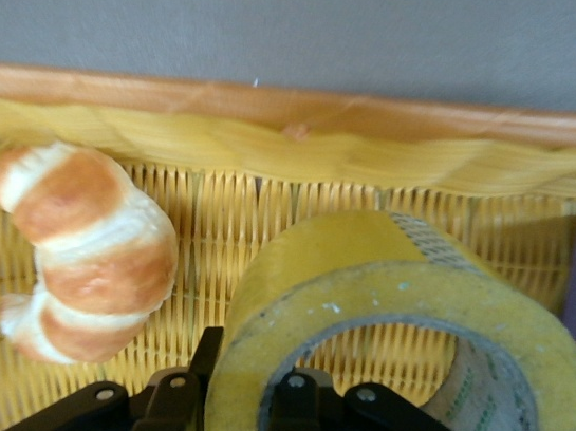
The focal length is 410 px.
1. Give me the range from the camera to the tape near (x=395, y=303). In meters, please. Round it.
Depth: 0.10 m.
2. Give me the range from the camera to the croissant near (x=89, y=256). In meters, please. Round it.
Depth: 0.15 m.
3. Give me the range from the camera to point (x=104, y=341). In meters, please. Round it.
Depth: 0.17 m.
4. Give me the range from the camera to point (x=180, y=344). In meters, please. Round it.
Depth: 0.21 m.
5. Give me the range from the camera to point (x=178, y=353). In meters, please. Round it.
Depth: 0.22 m.
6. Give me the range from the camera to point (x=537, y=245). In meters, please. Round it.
Depth: 0.20 m.
